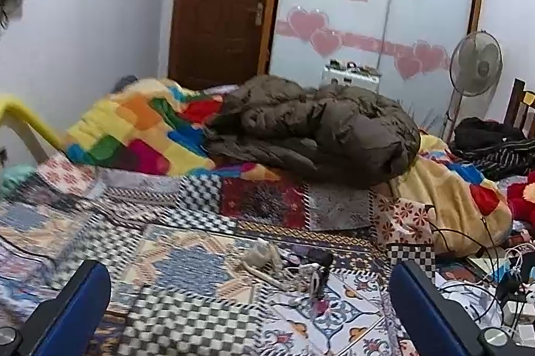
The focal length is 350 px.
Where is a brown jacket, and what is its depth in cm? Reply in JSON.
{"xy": [350, 136], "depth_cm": 71.2}
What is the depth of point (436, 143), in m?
1.274
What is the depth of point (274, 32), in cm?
226.8
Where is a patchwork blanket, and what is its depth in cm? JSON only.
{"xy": [148, 128], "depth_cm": 96.8}
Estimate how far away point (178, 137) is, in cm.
99.0
